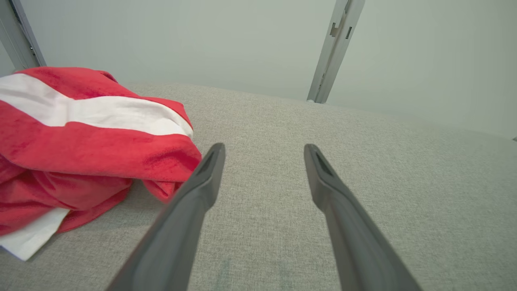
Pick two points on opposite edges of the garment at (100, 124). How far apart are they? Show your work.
Physical span ≈ 13.6 cm
Opposite edges: (100, 70), (100, 214)
Span in the image = 214 - 70 = 144 px
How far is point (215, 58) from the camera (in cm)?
65.1
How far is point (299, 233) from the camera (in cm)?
19.2
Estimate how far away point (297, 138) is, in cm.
30.3
